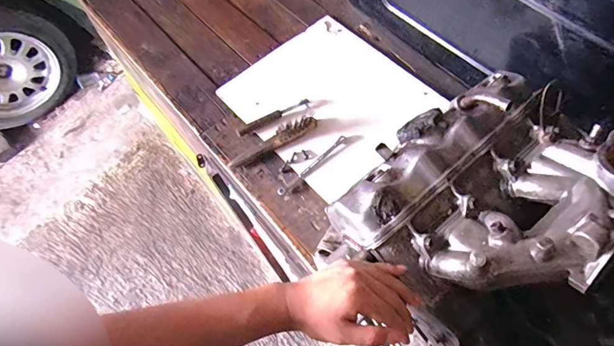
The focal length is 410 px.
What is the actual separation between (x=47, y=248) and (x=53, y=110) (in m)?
0.721

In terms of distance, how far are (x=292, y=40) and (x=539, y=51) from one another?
0.539 metres

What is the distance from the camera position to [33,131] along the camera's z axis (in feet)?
5.961

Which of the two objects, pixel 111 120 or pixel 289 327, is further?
pixel 111 120

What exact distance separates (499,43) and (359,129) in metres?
0.374

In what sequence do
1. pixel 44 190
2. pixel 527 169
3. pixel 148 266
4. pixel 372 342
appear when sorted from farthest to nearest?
pixel 44 190 → pixel 148 266 → pixel 527 169 → pixel 372 342

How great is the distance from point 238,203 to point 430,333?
588mm

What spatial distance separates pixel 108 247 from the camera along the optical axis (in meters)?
1.488

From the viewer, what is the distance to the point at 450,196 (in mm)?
490

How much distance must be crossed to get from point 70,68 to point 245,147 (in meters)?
1.312

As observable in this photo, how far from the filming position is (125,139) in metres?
1.793

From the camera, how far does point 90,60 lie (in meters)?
2.021

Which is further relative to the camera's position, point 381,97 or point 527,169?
point 381,97

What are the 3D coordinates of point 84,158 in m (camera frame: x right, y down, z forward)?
(-0.944, -0.062, 1.758)

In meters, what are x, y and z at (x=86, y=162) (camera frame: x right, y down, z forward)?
(-0.935, -0.046, 1.756)

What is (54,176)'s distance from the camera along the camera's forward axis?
5.688ft

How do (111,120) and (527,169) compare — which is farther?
(111,120)

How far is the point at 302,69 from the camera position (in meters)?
0.964

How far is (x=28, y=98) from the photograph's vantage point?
1760 millimetres

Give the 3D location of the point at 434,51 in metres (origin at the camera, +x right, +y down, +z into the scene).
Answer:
(0.298, -0.284, 0.961)

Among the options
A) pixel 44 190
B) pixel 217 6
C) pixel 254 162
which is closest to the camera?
pixel 254 162

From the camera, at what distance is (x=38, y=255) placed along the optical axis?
1.486 metres

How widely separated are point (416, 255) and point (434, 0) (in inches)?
26.53
